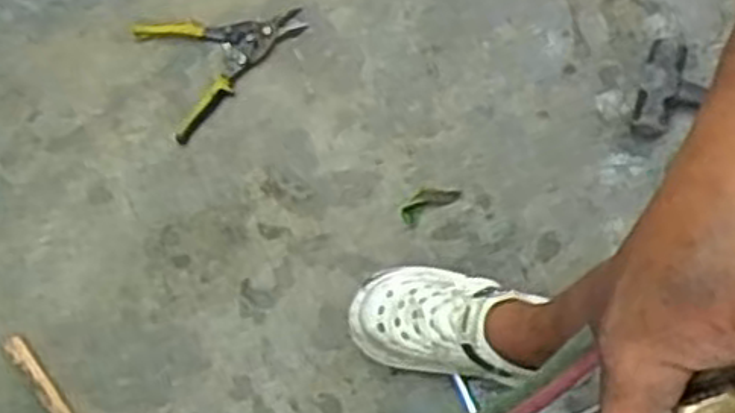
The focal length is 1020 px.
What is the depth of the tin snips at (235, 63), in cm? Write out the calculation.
Opposite edges: (301, 9), (178, 144)
Actual size ≈ 25.0 cm
Size in pixels = sqrt((301 - 178)^2 + (144 - 9)^2) = 183 px
Depth = focal length * actual size / size in pixels = 1020 * 25.0 / 183 = 139.3 cm
